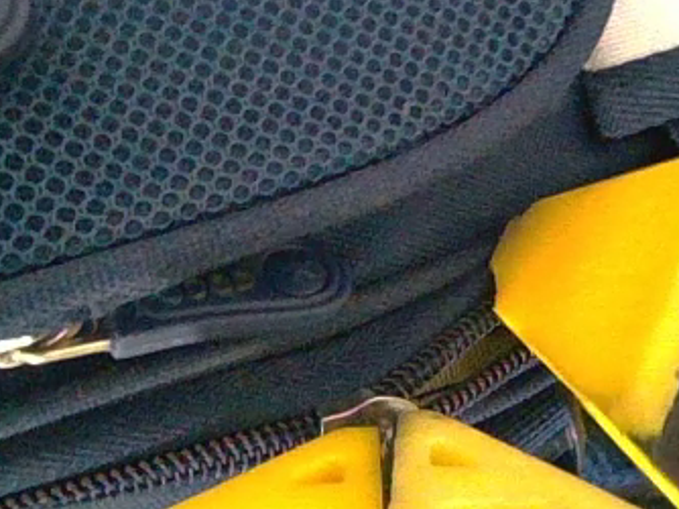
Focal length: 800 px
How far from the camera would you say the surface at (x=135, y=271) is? 97 mm.
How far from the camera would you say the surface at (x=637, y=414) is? 81 mm.
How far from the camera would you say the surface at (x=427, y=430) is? 88 mm.
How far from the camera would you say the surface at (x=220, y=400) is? 121 mm.
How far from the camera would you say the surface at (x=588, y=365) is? 90 mm.
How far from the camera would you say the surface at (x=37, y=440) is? 117 mm.
